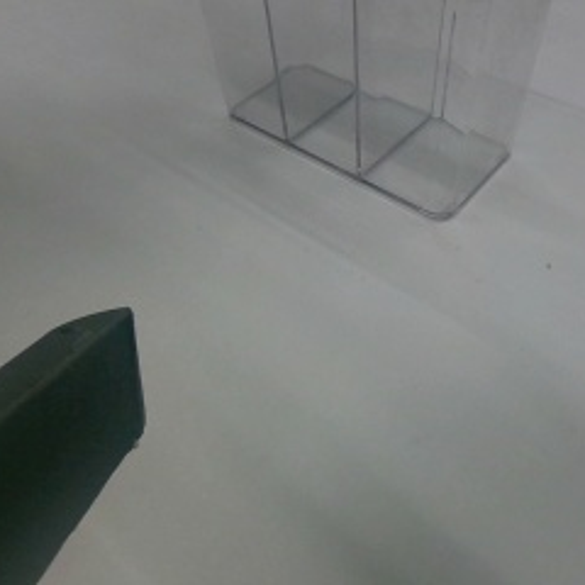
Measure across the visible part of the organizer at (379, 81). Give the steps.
Real size ~ 13.2 cm
Edge pixels: (230, 109), (520, 109)
Size in pixels = 520 - 230 = 290 px
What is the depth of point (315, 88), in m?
0.206
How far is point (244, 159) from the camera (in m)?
0.241
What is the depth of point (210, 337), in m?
0.182
